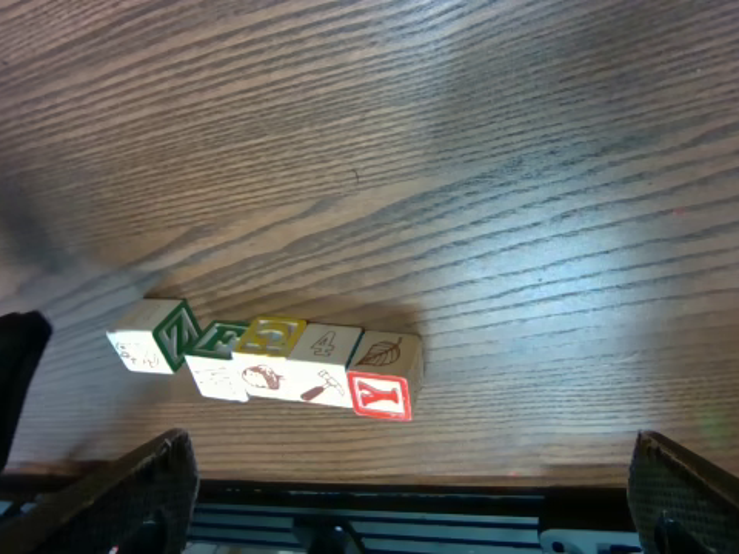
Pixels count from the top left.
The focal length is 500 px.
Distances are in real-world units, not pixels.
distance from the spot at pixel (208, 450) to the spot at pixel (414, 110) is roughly 302mm
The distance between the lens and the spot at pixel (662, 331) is 206mm.
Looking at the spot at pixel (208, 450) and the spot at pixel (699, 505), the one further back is the spot at pixel (208, 450).
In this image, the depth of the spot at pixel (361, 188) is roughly 212mm.
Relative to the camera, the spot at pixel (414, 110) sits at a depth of 186mm.
